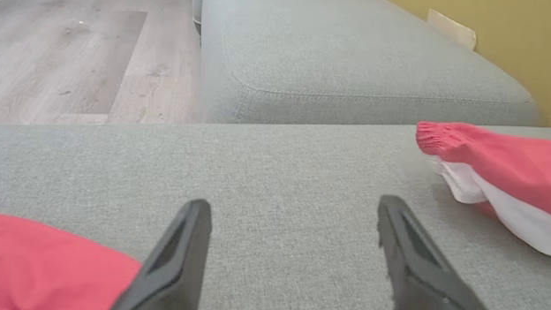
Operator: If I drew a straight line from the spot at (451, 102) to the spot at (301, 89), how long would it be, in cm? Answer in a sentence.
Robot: The distance of the spot at (451, 102) from the spot at (301, 89) is about 24cm.
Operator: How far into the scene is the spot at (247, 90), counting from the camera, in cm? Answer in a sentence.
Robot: Seen from the camera, the spot at (247, 90) lies at a depth of 65cm.
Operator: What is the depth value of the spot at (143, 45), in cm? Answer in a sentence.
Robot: The distance from the camera to the spot at (143, 45) comes out to 180cm.
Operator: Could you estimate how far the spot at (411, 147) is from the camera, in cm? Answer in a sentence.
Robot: The distance from the camera to the spot at (411, 147) is 41cm.
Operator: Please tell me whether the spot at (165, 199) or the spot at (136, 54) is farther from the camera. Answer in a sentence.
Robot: In this photo, of the spot at (165, 199) and the spot at (136, 54), the more distant one is the spot at (136, 54).
